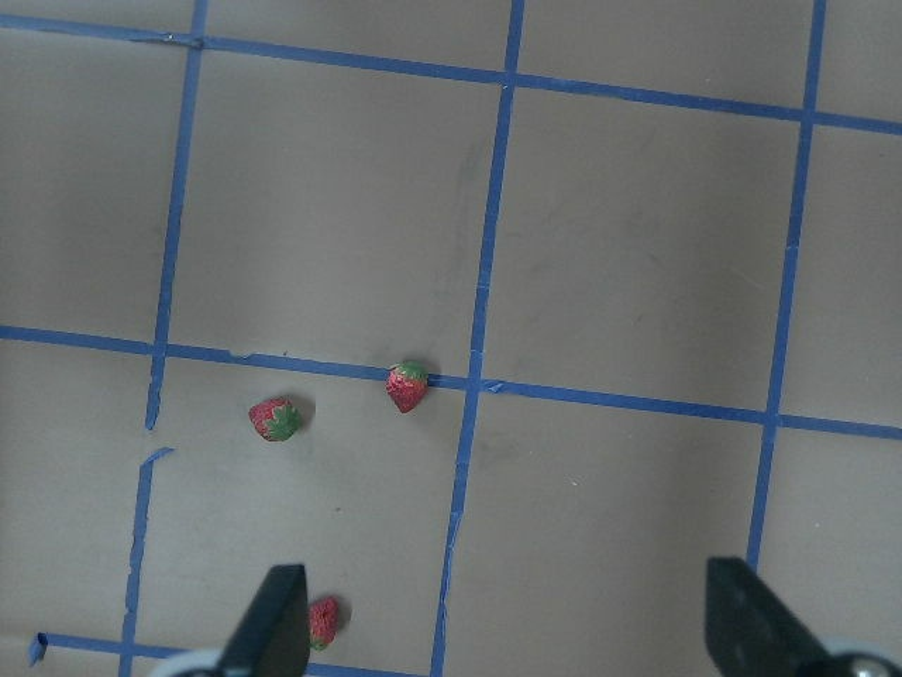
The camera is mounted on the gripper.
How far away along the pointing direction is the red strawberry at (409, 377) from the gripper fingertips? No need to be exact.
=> 32 cm
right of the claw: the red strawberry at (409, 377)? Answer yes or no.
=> no
